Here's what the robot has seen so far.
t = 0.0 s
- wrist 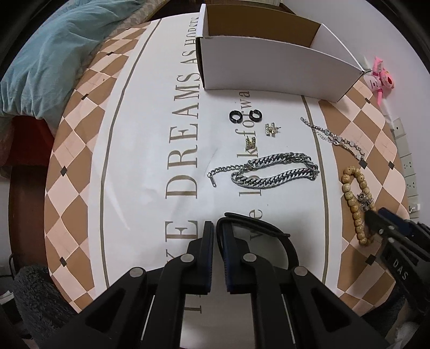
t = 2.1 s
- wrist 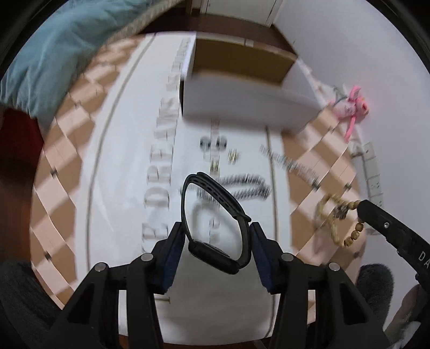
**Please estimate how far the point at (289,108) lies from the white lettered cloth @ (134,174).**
0.203 metres

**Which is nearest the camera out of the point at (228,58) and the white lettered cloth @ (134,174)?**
the white lettered cloth @ (134,174)

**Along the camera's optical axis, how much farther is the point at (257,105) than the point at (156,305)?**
0.044 metres

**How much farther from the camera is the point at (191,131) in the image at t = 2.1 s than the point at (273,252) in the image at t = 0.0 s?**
0.071 metres

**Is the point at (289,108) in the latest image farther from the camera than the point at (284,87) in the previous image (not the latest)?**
yep

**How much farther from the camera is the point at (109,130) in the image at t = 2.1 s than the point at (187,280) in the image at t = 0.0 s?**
0.113 metres

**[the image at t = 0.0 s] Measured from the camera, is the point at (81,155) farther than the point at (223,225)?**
yep

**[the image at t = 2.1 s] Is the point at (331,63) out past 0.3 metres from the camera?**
yep

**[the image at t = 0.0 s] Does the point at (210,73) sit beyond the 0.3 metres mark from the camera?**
nope

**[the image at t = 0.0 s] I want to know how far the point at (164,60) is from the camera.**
0.175 metres

